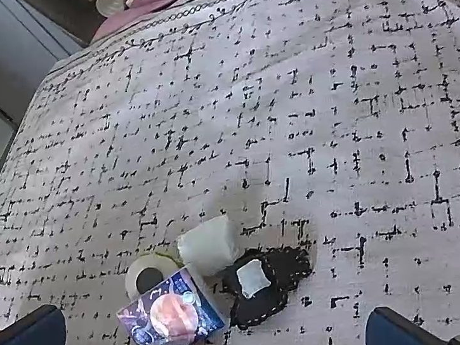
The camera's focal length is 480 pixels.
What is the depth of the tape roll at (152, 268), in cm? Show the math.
Real size ≈ 4.4 cm
Edges: (125, 286), (168, 257)
Size in pixels = √((168 - 125)² + (286 - 257)²) = 52 px
Distance = focal length × real size / size in pixels = 480 × 4.4 / 52 = 40.6 cm
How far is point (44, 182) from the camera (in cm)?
61.5
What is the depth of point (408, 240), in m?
0.30
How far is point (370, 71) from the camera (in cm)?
39.7
